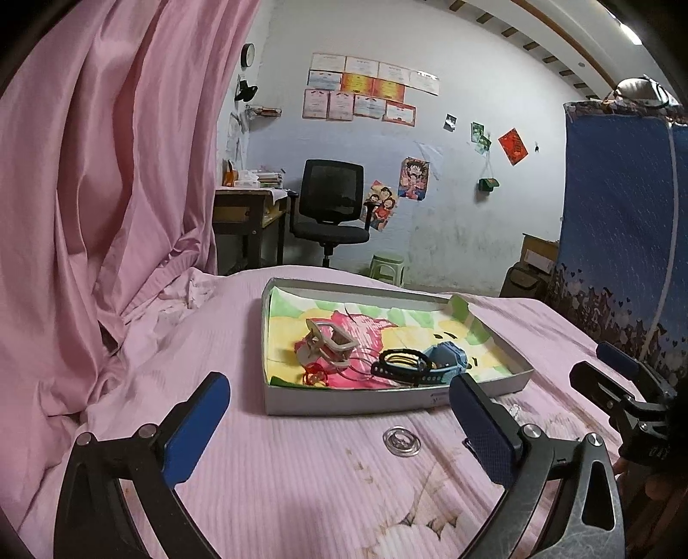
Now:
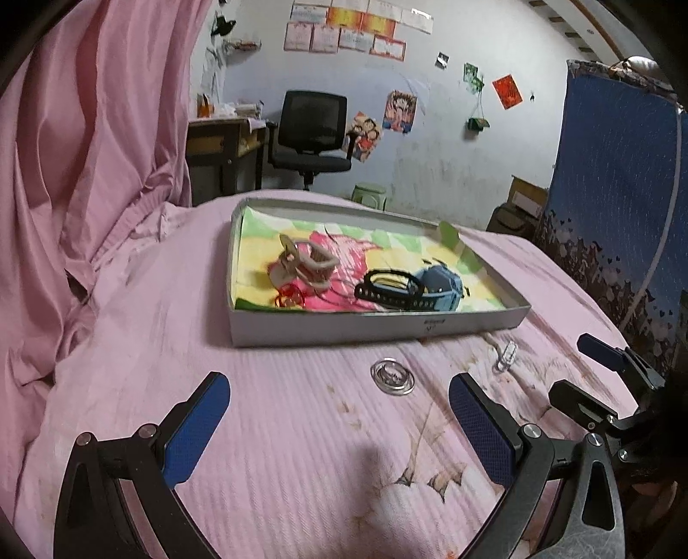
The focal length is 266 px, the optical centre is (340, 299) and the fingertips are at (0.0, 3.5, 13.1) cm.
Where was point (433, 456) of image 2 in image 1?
[433, 504]
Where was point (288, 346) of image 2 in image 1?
[313, 415]
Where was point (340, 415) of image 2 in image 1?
[355, 471]
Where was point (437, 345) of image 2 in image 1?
[443, 413]
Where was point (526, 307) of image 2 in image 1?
[530, 371]
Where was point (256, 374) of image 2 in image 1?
[286, 438]
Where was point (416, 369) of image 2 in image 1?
[423, 435]
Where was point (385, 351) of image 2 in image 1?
[396, 421]
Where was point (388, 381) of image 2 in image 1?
[397, 445]
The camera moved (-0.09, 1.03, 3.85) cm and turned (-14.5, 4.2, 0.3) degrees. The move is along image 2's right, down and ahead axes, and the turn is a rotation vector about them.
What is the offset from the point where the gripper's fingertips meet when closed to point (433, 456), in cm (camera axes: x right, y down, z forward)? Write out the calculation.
In image 1: (433, 504)
Lens distortion: too large to triangulate
Depth ~ 12.3 cm
Right of the camera ~ 5.2 cm
Down from the camera ~ 8.8 cm
Offset = (right, down, depth) - fingertips = (5.2, 8.8, 12.3) - (0.0, 3.5, 13.1) = (5.2, 5.3, -0.8) cm
Between the fingers? no
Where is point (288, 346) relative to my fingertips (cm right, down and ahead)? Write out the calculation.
In image 1: (313, 415)
Lens distortion: small
Without the rotation = (313, 415) rotated by (14.5, -4.2, -0.3) degrees = (296, 342)
Parallax in x = 296 - 288 = 8 px, too small to triangulate
Depth ~ 18.8 cm
Right of the camera = (x - centre x) * depth / focal length = (288 - 340) * 18.8 / 266 = -3.7 cm
Down from the camera = (y - centre y) * depth / focal length = (346 - 299) * 18.8 / 266 = 3.3 cm
Offset = (right, down, depth) - fingertips = (-3.7, 3.3, 18.8) - (0.0, 3.5, 13.1) = (-3.7, -0.2, 5.7) cm
Between the fingers? no
